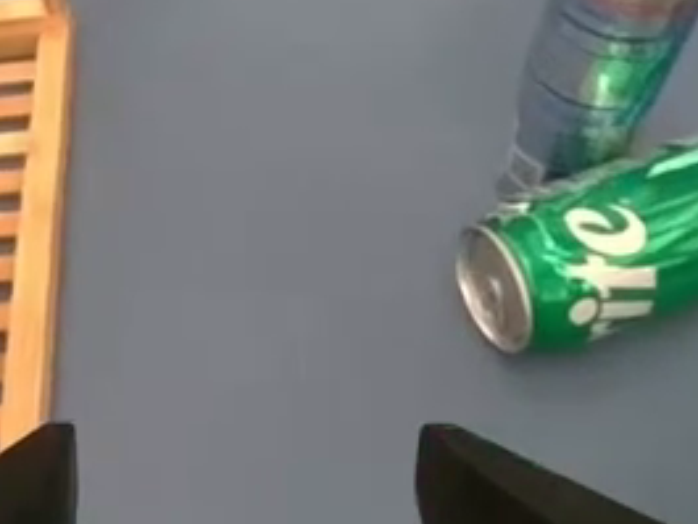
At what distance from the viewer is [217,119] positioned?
46.6 centimetres

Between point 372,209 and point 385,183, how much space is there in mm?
18

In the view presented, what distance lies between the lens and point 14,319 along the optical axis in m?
0.365

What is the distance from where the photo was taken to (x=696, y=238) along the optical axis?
0.358 meters

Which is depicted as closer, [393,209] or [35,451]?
[35,451]

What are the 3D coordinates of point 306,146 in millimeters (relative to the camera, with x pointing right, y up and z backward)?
(-24, 60, -456)

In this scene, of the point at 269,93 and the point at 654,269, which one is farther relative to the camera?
the point at 269,93

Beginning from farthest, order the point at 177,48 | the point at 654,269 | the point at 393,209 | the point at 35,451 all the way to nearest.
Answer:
the point at 177,48, the point at 393,209, the point at 654,269, the point at 35,451

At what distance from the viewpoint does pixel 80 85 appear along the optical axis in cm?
47.6

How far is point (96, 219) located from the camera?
1.385 ft

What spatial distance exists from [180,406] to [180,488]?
0.123 feet

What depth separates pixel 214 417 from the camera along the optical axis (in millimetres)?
364

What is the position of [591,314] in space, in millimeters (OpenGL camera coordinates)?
(90, -21, -351)

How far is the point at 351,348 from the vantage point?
1.275ft

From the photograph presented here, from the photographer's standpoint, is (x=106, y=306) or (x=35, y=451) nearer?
(x=35, y=451)

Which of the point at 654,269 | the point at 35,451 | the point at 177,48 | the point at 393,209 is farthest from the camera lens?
the point at 177,48

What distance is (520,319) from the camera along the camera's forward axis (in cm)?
35.3

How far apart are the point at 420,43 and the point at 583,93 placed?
156 millimetres

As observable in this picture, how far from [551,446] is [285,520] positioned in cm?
11.3

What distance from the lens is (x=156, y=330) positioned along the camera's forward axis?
15.24 inches

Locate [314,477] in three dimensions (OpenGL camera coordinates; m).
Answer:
(-0.015, -0.089, -0.352)

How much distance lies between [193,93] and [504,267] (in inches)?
8.51

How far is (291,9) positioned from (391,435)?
0.275 meters
